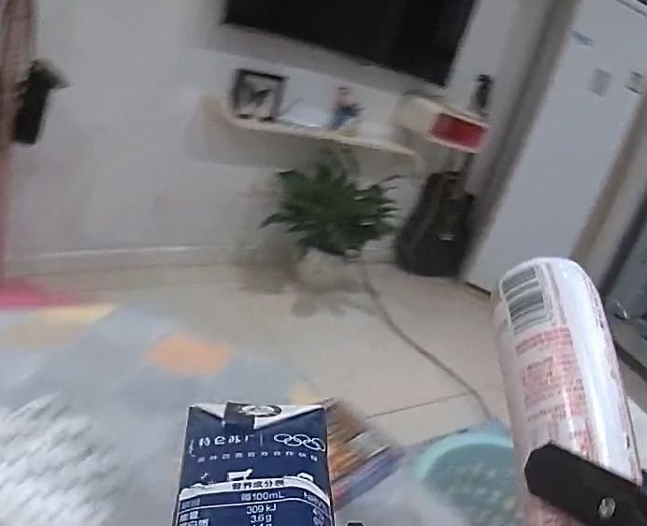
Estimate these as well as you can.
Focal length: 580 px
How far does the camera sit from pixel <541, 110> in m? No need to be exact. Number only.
2.5
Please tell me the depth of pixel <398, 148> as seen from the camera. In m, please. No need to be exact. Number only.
2.4
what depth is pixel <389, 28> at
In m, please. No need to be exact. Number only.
2.0
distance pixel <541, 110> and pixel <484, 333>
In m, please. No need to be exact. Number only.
1.1
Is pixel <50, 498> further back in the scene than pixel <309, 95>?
No.
